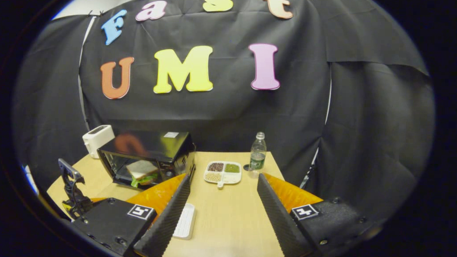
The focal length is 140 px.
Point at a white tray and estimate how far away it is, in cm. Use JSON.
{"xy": [232, 178], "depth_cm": 53.3}
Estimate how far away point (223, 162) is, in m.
0.642
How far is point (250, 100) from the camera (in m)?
0.751
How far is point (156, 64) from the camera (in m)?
0.705
